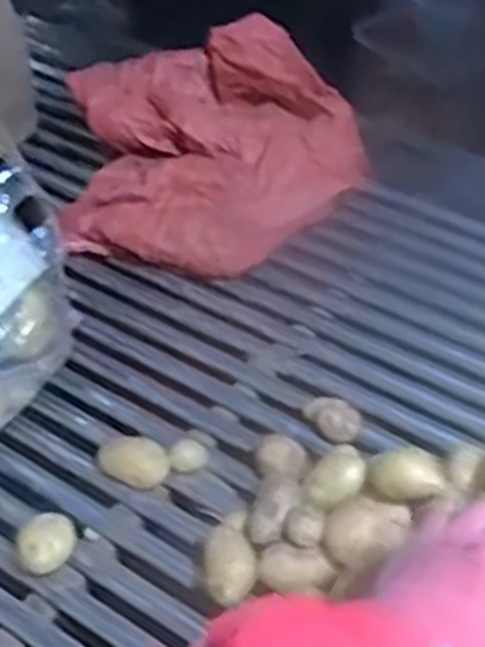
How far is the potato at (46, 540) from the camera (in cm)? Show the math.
Edges: (45, 512), (45, 575)
Actual span ≈ 4.5 cm
Apparent span = 575 − 512 = 63 px
Focal length ≈ 880 px
Depth = focal length × actual span / apparent span = 880 × 4.5 / 63 = 62.9 cm
